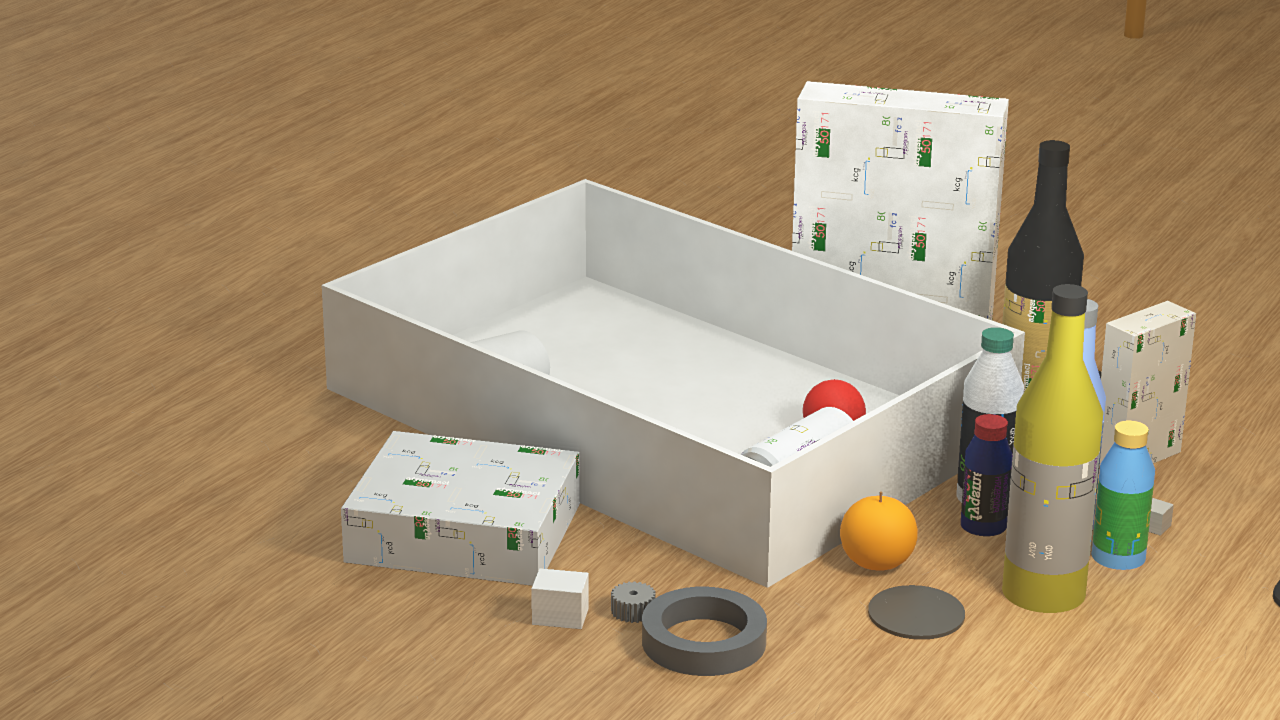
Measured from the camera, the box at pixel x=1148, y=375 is 8.3 feet away.
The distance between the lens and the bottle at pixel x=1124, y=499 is 7.7 feet.
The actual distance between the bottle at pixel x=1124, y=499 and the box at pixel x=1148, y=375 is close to 0.7 feet.
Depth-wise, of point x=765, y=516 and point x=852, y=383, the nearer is point x=765, y=516.
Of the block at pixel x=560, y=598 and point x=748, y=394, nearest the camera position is the block at pixel x=560, y=598.
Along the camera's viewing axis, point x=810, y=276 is 9.0 feet out.
